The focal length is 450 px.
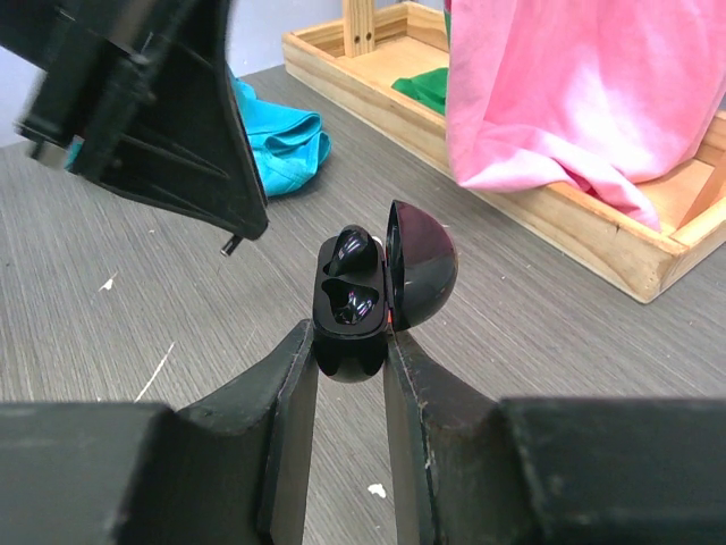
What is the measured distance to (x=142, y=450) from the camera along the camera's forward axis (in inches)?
1.43

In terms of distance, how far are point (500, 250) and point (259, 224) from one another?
0.244 m

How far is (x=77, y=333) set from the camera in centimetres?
34.2

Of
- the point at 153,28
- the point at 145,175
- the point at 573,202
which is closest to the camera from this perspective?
the point at 153,28

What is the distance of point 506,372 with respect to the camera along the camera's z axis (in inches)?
12.05

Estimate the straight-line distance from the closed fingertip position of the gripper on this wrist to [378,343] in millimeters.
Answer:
35

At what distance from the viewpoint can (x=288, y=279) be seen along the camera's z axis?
37.3cm

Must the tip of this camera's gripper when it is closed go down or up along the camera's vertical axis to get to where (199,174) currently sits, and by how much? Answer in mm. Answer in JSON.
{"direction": "up", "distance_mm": 62}

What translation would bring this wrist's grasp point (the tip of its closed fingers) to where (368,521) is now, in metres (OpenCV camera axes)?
(0.008, 0.117, 0.096)

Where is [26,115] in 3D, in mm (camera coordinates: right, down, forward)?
(-106, -52, 142)

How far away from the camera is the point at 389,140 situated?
0.518 metres

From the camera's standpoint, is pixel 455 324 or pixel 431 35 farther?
pixel 431 35

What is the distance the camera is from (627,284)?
34.3cm

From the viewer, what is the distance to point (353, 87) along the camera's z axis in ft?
1.744

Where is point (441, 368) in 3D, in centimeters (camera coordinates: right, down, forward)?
(1.9, 2.0, 10.0)

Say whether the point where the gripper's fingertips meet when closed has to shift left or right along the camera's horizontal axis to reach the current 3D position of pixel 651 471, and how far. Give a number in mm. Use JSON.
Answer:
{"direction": "right", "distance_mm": 23}

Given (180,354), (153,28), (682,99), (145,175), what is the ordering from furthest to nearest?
(682,99), (180,354), (145,175), (153,28)

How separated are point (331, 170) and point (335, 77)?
6.08 inches

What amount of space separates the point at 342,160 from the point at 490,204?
0.169 meters

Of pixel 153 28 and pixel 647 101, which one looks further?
pixel 647 101

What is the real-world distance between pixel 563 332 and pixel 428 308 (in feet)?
0.844

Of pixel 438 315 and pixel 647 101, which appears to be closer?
pixel 438 315

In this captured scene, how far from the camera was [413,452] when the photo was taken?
6.8cm

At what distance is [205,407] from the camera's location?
7.7cm

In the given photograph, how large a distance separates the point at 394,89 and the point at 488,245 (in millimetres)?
221

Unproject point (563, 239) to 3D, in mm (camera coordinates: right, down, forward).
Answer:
(175, -33, 375)

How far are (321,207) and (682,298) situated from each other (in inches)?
12.40
